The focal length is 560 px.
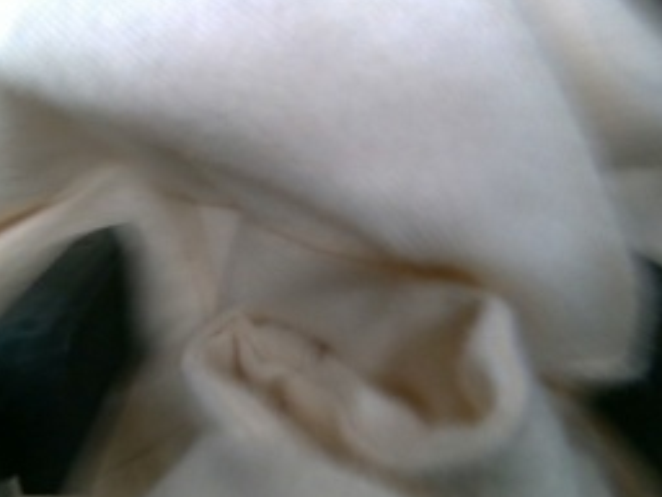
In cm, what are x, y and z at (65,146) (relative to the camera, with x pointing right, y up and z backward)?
(-4.5, 1.7, -9.1)

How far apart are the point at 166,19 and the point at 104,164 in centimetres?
3.0

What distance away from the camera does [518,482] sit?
0.070 m

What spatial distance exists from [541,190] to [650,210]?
0.028m

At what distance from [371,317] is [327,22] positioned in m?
0.042

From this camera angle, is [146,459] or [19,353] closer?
[19,353]

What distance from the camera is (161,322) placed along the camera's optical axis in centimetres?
9.2

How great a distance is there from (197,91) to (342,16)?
0.070 ft

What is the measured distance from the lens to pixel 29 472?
2.57 inches

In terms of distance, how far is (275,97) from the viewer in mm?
75

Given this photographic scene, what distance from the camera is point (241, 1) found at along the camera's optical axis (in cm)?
7.2

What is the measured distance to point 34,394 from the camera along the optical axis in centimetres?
6.5

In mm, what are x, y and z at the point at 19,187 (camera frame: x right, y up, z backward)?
(-53, 10, -91)

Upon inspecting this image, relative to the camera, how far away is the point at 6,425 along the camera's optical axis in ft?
0.212

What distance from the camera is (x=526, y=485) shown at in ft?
0.230

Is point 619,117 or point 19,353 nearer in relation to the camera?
point 19,353

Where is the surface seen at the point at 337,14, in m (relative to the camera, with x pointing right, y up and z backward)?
(0.001, 0.030, -0.073)

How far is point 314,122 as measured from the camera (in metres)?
0.076

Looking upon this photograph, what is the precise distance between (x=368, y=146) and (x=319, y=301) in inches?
1.01

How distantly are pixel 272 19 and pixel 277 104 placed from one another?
11 millimetres
